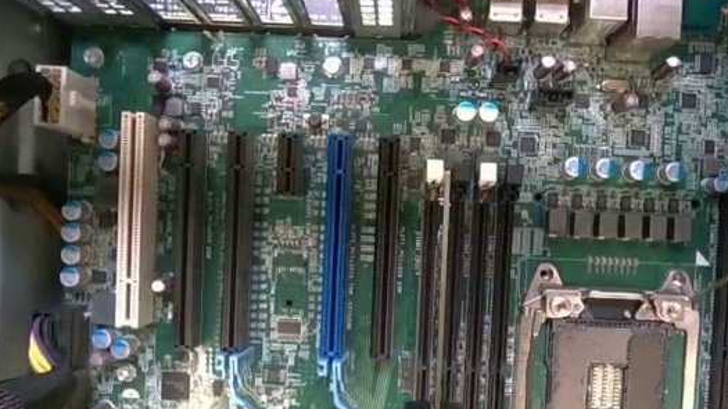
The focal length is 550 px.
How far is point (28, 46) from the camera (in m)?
0.212
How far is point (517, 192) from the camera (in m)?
0.216
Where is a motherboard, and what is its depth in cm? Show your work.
Location: (327, 232)
Edge pixels: (66, 287), (724, 246)
Span in the image = sqrt((724 - 66)^2 + (287 - 246)^2) = 659 px
True span ≈ 27.8 cm
Distance = focal length * true span / span in the image = 550 * 27.8 / 659 = 23.2 cm
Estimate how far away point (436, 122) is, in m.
0.227
